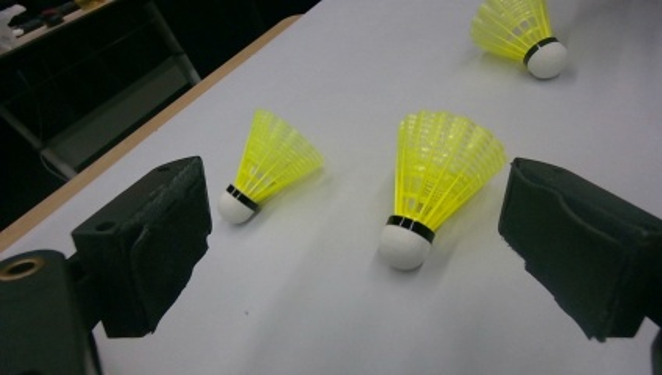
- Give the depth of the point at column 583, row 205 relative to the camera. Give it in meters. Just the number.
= 0.070
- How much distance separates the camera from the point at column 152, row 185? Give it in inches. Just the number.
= 3.2
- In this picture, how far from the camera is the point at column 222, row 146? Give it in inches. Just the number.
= 13.8
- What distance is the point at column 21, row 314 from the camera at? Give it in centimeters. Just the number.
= 5.1
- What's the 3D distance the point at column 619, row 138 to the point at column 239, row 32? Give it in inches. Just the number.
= 80.8
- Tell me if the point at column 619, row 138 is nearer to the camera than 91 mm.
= No
